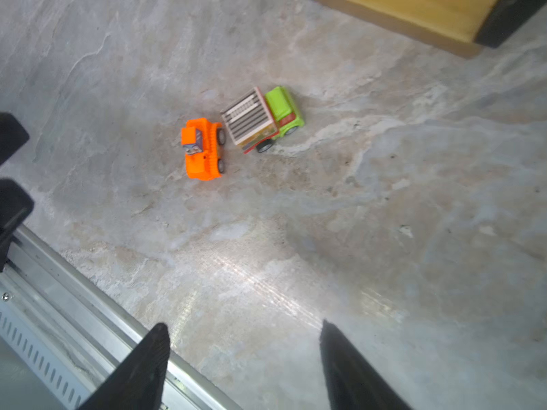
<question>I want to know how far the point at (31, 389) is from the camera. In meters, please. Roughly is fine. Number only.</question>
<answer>0.24</answer>
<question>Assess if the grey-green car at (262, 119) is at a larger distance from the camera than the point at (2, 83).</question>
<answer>No.</answer>
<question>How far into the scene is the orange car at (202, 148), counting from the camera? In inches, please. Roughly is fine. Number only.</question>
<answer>7</answer>
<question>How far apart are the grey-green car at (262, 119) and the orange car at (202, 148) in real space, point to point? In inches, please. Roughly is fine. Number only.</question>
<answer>2</answer>
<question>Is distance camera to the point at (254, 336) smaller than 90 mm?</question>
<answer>No.</answer>
